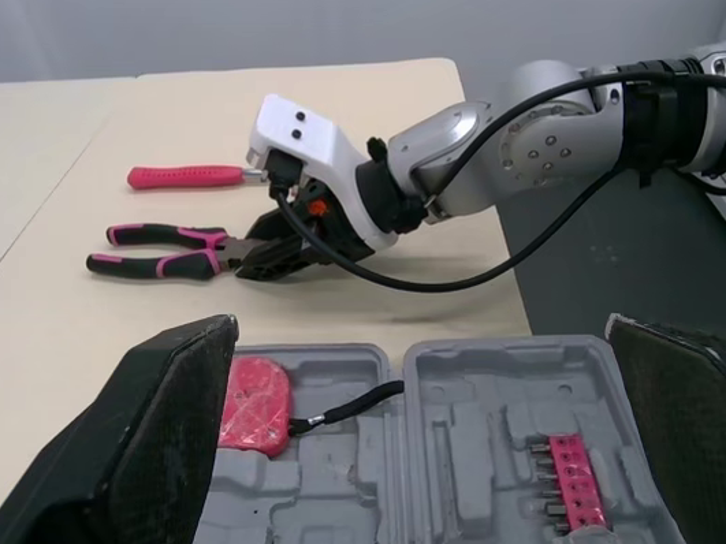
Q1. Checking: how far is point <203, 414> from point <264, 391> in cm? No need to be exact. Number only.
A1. 22

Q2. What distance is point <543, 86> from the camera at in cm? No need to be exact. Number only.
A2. 27

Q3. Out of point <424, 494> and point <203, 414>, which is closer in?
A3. point <203, 414>

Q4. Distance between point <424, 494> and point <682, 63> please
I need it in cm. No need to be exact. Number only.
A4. 25

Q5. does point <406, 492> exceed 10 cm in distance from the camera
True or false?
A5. true

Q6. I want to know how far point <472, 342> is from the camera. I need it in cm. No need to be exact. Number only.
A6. 31

